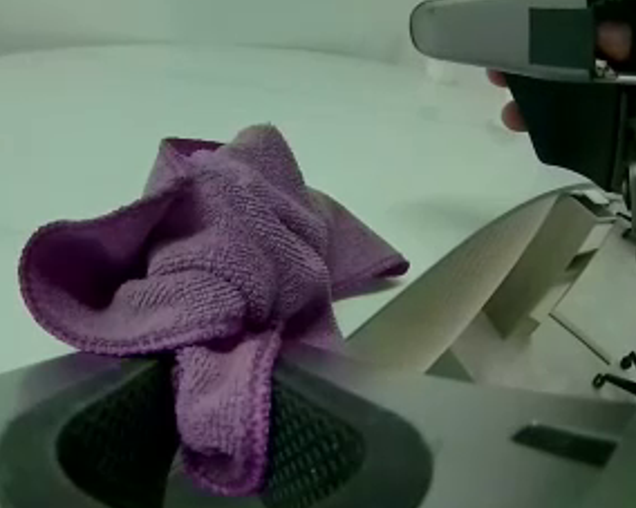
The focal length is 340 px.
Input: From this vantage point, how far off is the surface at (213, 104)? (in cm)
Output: 30.2 cm
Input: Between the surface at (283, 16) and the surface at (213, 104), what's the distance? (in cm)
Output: 39.8 cm
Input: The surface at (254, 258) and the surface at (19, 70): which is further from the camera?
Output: the surface at (19, 70)
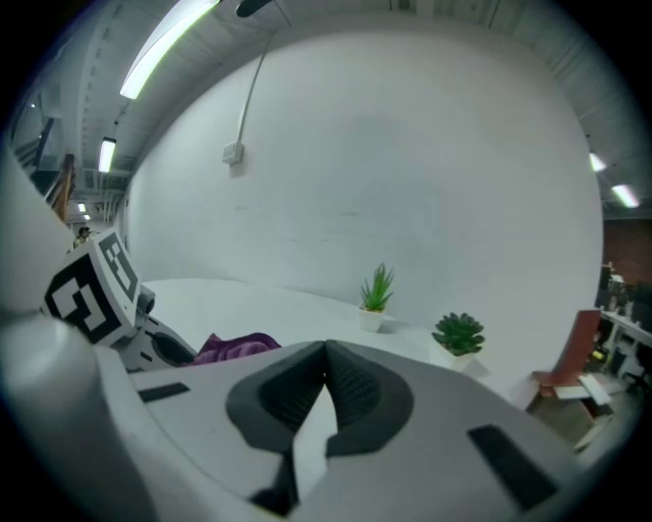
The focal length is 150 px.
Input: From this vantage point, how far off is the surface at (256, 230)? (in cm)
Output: 57.0 cm
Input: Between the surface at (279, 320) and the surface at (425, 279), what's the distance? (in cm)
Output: 42.0 cm
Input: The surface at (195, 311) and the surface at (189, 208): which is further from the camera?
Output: the surface at (189, 208)
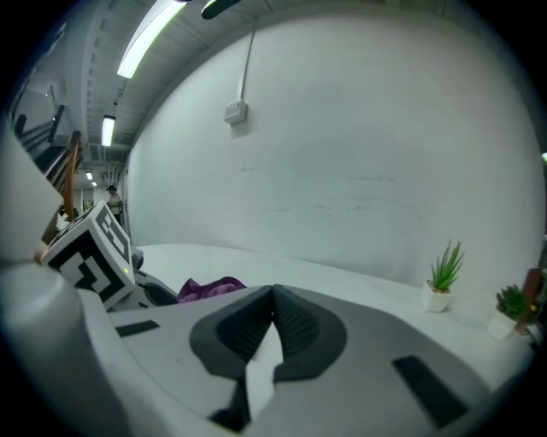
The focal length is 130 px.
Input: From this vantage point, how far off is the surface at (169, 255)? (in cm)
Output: 40.4 cm
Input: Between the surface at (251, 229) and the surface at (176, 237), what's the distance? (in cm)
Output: 66.4 cm
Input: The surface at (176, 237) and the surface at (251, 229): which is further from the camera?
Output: the surface at (176, 237)
